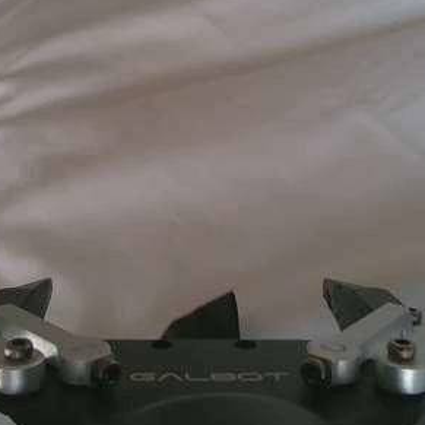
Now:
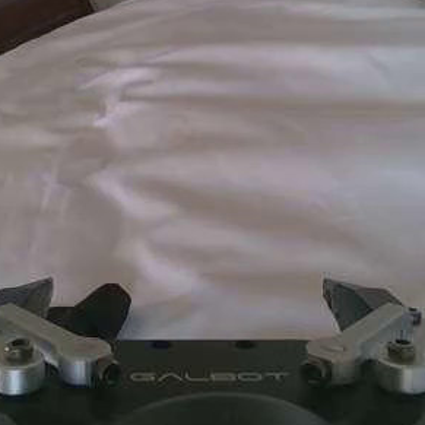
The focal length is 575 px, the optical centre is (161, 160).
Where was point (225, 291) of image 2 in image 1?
hidden
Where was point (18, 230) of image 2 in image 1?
out of view
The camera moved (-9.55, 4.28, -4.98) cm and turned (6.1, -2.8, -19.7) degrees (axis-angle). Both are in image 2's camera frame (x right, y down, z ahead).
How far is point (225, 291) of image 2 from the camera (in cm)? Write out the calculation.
Match in image 1: hidden, so can't triangulate
Estimated depth ≈ 33.6 cm
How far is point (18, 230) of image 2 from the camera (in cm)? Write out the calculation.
Match in image 1: out of view, so can't triangulate
Estimated depth ≈ 49.1 cm
